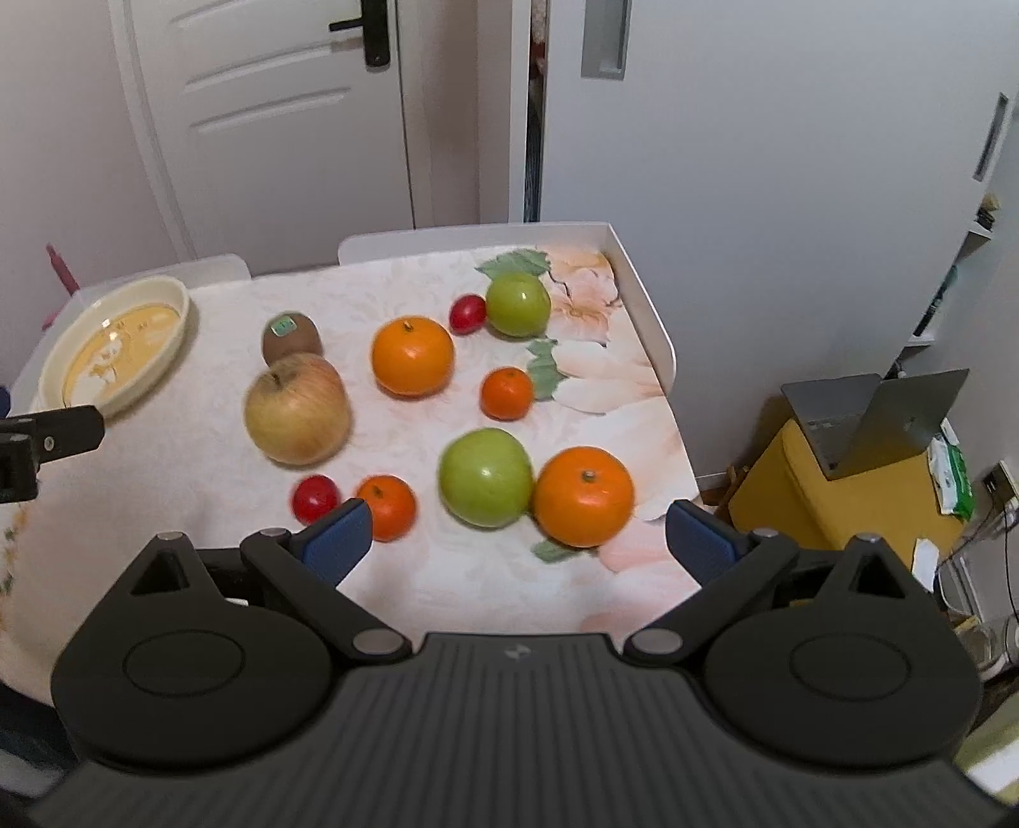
What is the Euclidean distance between the yellow stool near [787, 493] and the tomato near [316, 495]?
A: 1.520 m
B: 0.794 m
Answer: B
0.04 m wide hole, the orange near [581, 504] pass or not
A: Yes
B: No
Answer: B
Can you tell how far the tangerine near [507, 389] is from the camera?
A: 0.129 m
B: 0.316 m
C: 0.202 m
D: 0.496 m
Answer: B
open gripper how much for the tangerine near [507, 389]?
A: 0.066 m
B: 0.037 m
Answer: B
closer one? the yellow stool / the tomato near [316, 495]
A: the yellow stool
B: the tomato
Answer: B
From this vantage point, how far off is the orange near [581, 504]?
A: 0.134 m
B: 0.456 m
C: 0.072 m
D: 0.247 m
Answer: D
